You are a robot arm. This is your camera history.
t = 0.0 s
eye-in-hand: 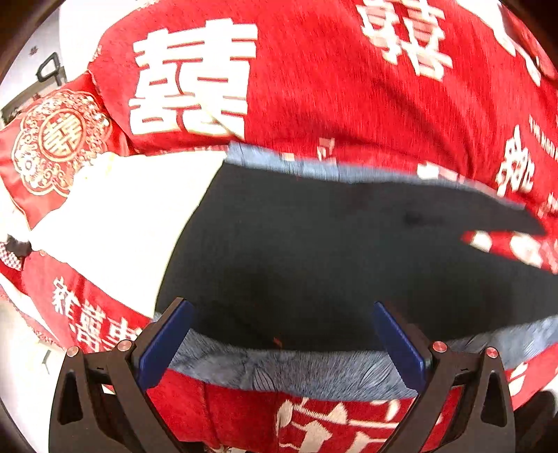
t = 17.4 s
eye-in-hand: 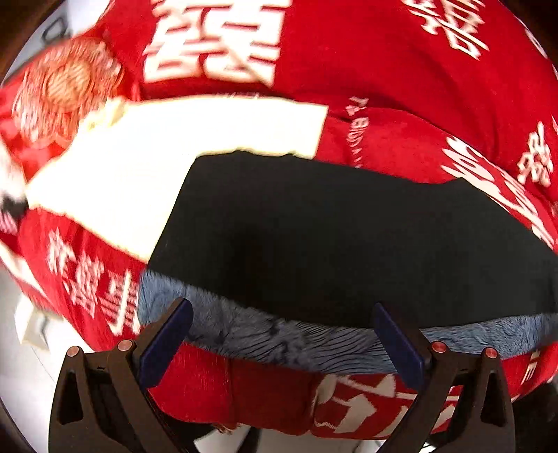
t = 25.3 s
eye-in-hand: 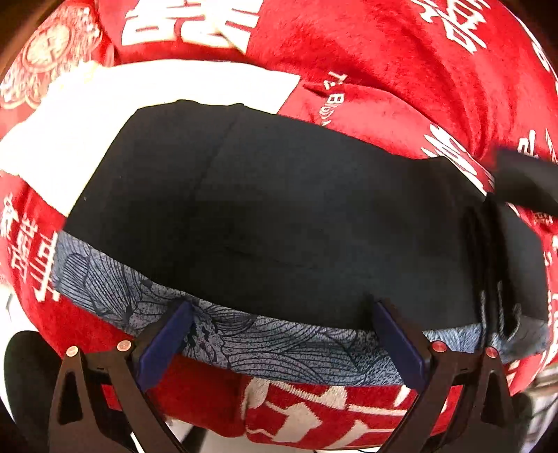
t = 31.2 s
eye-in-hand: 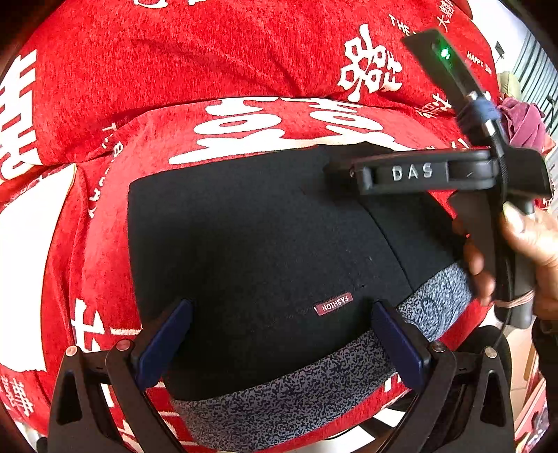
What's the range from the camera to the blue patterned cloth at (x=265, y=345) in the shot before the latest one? Estimated at 9.8 centimetres.
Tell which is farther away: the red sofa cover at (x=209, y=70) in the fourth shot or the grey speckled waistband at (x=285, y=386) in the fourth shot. The red sofa cover is further away.
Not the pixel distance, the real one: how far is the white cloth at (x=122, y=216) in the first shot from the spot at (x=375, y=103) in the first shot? ~52.2 centimetres
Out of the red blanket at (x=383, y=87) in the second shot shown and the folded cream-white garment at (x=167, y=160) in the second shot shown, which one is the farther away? My answer is the red blanket.
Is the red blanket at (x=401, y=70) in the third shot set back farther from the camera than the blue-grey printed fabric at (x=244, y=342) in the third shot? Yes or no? Yes.
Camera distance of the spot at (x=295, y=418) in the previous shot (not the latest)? That's 10.2 centimetres.
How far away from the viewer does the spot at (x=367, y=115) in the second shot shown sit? 36.3 centimetres from the camera.
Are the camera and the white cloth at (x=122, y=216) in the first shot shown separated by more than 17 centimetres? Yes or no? Yes.
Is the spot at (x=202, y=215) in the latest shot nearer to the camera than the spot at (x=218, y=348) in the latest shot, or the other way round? The spot at (x=218, y=348) in the latest shot, I think.
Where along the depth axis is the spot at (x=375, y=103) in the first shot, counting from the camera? 34.4 centimetres or so.
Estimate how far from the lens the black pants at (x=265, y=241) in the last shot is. 12.7 centimetres.
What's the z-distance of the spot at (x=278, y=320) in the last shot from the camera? Its depth is about 10.4 centimetres.
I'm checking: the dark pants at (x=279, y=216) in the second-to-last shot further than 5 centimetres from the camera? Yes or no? Yes.
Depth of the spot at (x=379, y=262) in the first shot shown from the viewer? Around 21.1 centimetres.
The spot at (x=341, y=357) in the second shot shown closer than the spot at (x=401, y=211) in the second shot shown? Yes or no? Yes.
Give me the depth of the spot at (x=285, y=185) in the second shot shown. It's 17.2 centimetres away.
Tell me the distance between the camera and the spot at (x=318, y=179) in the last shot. 15.9 centimetres.
